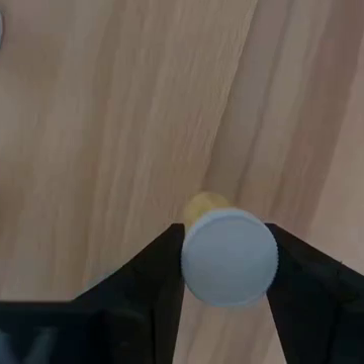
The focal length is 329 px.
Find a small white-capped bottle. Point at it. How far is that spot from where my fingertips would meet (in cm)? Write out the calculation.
Where the fingertips would meet: at (227, 242), depth ≈ 11.0 cm
Small white-capped bottle: at (227, 256), depth ≈ 8.5 cm
Ahead = object depth − fingertip depth = 8.5 − 11.0 = -2.5 cm
Right of the fingertips ≈ -0.2 cm
Down from the fingertips ≈ -0.1 cm
Distance = √(ahead² + right² + down²) = √((-2.5)² + (-0.2)² + (-0.1)²) = 2.5 cm
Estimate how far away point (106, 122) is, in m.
0.16
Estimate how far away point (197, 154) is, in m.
0.16
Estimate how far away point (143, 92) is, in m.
0.16
